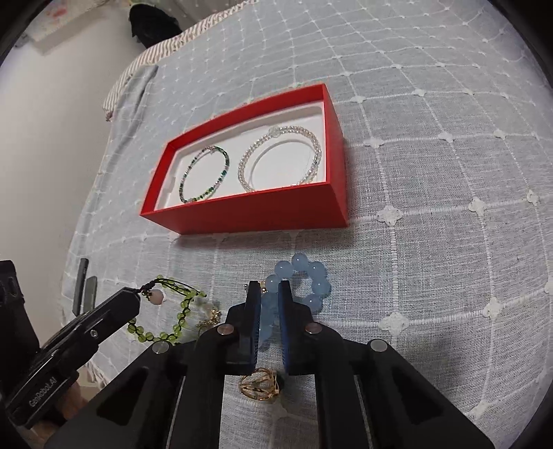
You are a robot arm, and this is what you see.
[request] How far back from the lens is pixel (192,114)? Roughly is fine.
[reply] 36 cm
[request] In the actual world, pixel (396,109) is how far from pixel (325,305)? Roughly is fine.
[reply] 19 cm
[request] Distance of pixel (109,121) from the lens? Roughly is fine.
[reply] 80 cm
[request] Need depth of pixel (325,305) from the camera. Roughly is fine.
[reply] 13 cm
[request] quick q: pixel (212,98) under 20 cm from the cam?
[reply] Nope
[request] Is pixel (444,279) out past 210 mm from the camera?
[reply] Nope
